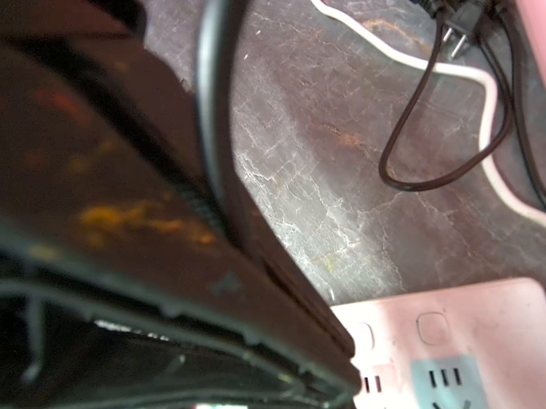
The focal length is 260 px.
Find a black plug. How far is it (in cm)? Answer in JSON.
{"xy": [464, 23], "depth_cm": 20.1}
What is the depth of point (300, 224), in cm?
21.2
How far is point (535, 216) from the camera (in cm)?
15.6
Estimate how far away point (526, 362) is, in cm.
13.4
